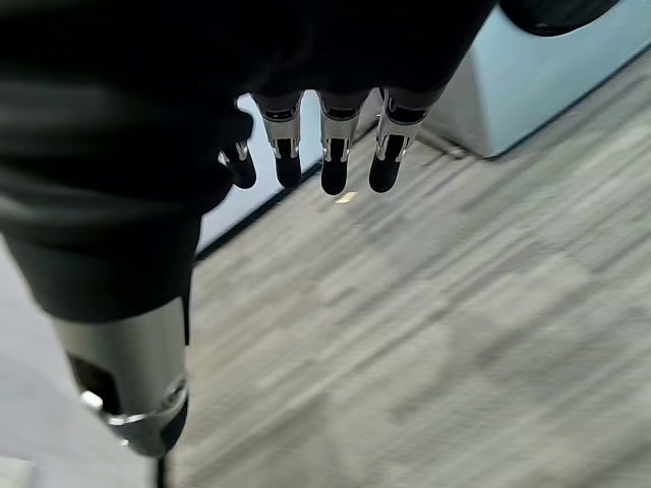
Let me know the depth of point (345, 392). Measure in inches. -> 27.3 inches.
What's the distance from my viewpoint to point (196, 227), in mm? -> 74 millimetres from the camera.
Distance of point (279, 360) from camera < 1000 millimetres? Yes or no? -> Yes
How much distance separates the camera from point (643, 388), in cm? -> Its depth is about 46.0 centimetres.
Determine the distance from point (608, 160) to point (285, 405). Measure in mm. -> I'd say 892 millimetres.
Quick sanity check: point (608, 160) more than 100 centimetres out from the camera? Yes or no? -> No
